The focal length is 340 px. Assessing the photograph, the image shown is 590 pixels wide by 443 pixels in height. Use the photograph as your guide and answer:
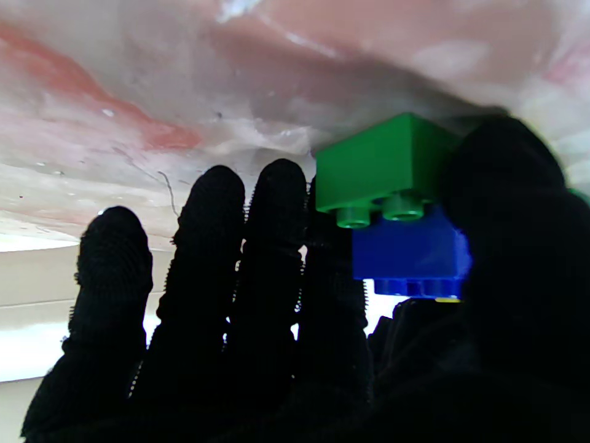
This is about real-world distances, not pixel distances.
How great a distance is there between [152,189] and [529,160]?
5.46 inches

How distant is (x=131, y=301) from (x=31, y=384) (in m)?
0.359

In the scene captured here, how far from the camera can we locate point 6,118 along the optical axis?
8.8 cm

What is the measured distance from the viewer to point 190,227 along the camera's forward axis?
0.093 m

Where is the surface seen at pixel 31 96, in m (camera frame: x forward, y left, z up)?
(0.077, 0.068, 0.032)

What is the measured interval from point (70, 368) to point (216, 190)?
0.061 metres

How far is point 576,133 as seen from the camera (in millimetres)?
98

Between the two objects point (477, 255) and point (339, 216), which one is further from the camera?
point (339, 216)

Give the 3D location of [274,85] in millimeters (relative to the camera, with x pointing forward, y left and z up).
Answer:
(75, 5, 31)

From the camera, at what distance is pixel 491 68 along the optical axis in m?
0.072

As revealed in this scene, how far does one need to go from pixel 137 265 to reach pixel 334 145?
65 millimetres

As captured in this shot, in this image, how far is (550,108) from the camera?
0.085 m

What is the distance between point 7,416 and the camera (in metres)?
0.299

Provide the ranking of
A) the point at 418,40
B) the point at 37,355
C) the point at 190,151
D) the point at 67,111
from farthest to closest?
the point at 37,355 > the point at 190,151 > the point at 67,111 > the point at 418,40

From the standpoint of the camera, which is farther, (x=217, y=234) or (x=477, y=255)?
(x=217, y=234)

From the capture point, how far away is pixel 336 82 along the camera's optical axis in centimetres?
7.5

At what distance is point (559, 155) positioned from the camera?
0.111 metres

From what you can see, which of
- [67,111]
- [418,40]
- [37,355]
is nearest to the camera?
[418,40]

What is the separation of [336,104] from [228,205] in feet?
0.129

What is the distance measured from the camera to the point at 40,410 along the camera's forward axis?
0.075m

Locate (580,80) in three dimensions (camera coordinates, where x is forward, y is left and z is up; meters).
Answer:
(0.076, -0.057, 0.029)

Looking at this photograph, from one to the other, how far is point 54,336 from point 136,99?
1.227ft

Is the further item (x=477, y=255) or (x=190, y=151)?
(x=190, y=151)
